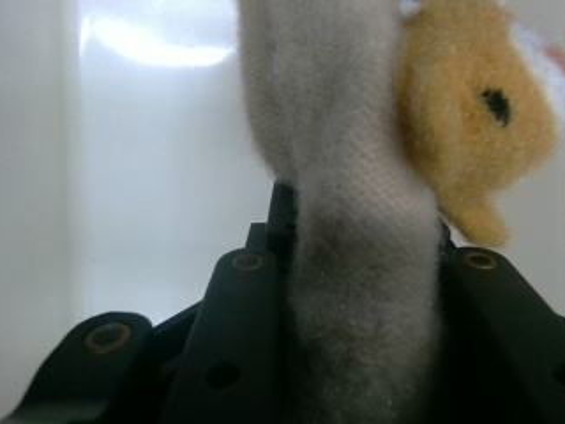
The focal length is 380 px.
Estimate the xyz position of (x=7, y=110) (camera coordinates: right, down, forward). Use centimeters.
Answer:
(-12.0, -4.5, 17.7)

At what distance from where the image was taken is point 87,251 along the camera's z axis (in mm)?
193

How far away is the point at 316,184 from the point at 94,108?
157 millimetres

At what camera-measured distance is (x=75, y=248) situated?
19.1 centimetres

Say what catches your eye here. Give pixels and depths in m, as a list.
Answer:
- plush toy (355, 202): 0.069 m

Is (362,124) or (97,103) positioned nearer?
(362,124)

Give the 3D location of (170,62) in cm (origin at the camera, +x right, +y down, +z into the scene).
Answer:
(-5.6, -7.5, 19.7)

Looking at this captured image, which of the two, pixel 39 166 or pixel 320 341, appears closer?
pixel 320 341

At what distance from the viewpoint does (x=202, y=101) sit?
20.1 cm

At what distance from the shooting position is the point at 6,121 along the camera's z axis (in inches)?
6.95

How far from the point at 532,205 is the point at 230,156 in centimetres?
20.0

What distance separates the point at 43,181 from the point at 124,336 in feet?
0.50

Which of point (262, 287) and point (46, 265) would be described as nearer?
point (262, 287)

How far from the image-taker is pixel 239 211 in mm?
207

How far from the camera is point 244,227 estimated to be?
20.8 centimetres

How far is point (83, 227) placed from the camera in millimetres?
192

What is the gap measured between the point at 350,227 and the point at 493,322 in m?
0.03

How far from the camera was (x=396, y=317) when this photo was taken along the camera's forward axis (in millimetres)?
68
